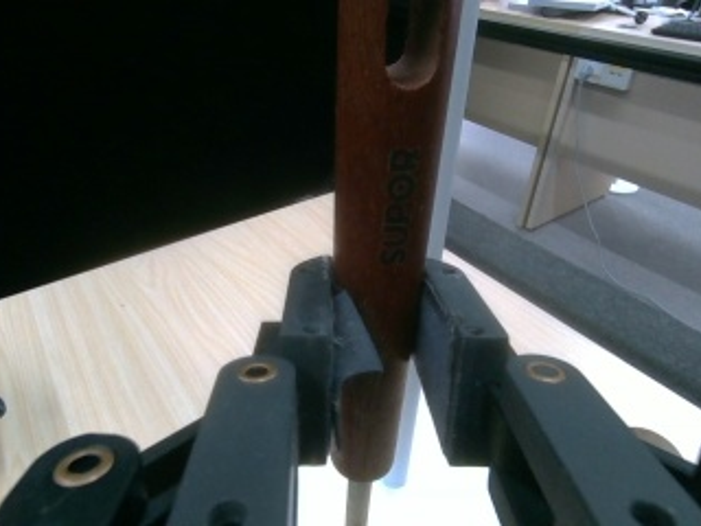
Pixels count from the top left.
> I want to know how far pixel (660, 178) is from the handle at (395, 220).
Roughly 179.1 centimeters.
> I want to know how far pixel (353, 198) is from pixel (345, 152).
Roughly 0.8 centimeters.
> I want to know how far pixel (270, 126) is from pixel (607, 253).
Roughly 143.2 centimeters.
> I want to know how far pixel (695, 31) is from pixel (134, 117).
Roughly 161.7 centimeters.
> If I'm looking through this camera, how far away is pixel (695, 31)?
Roughly 147.7 centimeters.
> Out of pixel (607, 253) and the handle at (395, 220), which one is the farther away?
Pixel (607, 253).
